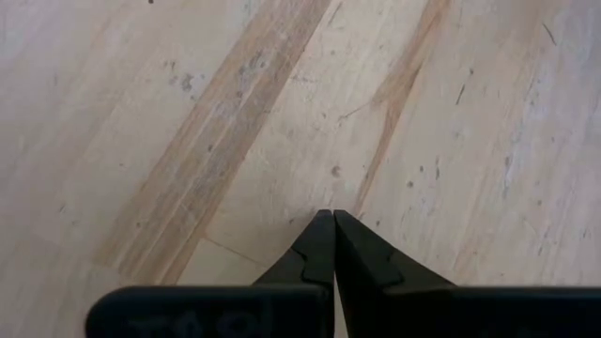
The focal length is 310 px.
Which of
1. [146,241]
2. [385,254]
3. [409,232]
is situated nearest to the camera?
[385,254]

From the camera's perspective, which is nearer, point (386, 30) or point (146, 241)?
point (146, 241)

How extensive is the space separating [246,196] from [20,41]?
89 mm

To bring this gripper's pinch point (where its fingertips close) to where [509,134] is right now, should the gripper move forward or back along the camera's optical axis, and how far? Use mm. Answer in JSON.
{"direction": "forward", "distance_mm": 24}

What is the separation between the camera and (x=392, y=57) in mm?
127

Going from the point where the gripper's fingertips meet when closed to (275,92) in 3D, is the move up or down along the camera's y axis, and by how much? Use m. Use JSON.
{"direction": "up", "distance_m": 0.048}

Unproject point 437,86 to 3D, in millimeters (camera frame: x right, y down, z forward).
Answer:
(58, -36, 129)

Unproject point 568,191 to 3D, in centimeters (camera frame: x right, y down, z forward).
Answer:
(12.1, 0.9, 13.6)

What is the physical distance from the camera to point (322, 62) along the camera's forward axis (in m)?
0.119

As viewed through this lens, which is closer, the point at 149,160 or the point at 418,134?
the point at 149,160

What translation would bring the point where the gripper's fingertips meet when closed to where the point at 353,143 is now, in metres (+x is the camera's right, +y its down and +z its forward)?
(0.009, -0.029, 0.008)

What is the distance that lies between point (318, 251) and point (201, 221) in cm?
4.7

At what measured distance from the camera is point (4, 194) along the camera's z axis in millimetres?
90

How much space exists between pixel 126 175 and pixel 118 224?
0.052 ft

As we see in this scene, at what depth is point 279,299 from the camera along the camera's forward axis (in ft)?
0.111

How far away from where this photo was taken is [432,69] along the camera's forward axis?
13.0 centimetres

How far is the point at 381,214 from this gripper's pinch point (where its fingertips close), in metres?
0.021

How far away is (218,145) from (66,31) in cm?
6.3

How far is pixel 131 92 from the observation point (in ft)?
0.336

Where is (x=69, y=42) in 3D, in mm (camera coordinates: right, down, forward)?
(-78, -43, 101)

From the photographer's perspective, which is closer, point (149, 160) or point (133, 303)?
point (133, 303)

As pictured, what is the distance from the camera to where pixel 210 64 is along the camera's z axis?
0.110m

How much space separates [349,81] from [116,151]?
3.46 inches

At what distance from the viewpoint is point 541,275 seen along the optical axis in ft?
0.415

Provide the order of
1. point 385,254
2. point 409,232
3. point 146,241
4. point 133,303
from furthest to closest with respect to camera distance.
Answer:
point 409,232 → point 146,241 → point 385,254 → point 133,303

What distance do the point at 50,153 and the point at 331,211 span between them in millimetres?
94

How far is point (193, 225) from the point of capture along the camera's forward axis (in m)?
0.099
